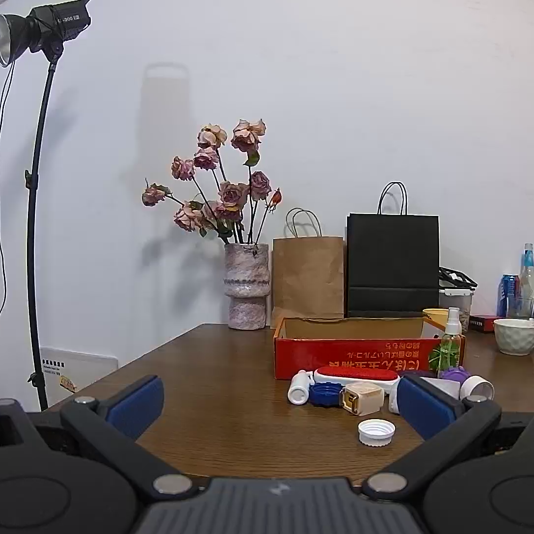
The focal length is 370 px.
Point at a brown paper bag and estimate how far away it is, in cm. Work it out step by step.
Position in the image: (306, 264)
Edges: (272, 268), (343, 268)
Size in pixels = 343 - 272 = 71 px
Physical size ≈ 20.9 cm
Depth = focal length × physical size / size in pixels = 370 × 20.9 / 71 = 108.9 cm
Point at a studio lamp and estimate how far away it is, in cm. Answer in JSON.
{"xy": [52, 25], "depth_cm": 71.9}
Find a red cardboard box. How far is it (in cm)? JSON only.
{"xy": [306, 344], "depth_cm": 58.4}
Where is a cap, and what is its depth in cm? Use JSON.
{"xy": [453, 319], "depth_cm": 52.0}
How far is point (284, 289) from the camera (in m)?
1.055
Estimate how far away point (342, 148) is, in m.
1.056
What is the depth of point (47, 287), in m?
1.226
